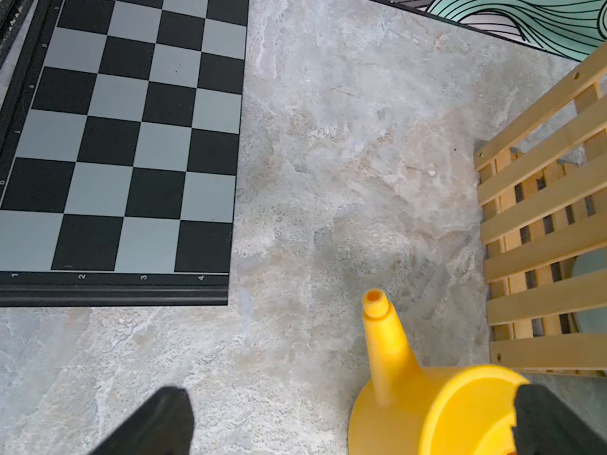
- Tell me the end-effector-frame translation to the yellow container at (x=430, y=432). Report lengths in centimeters.
- Reaching the yellow container at (x=430, y=432) means the fingers travel 4.2cm right, 11.0cm down and 6.2cm forward.
- Does the chessboard at (x=97, y=220) lie closer than 38cm to the tips of the claw? (Y/N)
- Y
